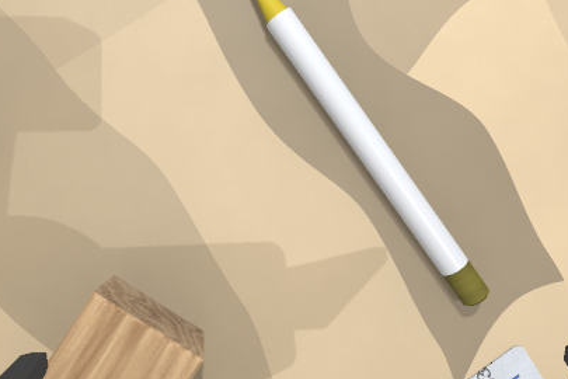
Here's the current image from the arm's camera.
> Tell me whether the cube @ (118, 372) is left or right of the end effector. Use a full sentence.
To bring the tool in line with the cube @ (118, 372), nudge it left.
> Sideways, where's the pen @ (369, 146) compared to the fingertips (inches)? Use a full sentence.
The left/right displacement of the pen @ (369, 146) relative to the tool tip is 1.0 inches to the right.
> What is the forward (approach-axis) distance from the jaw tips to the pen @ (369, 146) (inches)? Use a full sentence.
In the pointing direction, the distance still to close between the jaws and the pen @ (369, 146) is 2.8 inches.
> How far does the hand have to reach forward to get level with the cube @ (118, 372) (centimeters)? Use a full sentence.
Moving straight along its axis, the tool tip reaches the level of the cube @ (118, 372) after 2.3 centimeters.
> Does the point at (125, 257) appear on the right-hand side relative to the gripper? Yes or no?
No.
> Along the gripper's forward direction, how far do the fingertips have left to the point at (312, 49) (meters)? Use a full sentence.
The forward distance from the fingertips along the gripper's pointing direction to the point at (312, 49) is 0.080 meters.
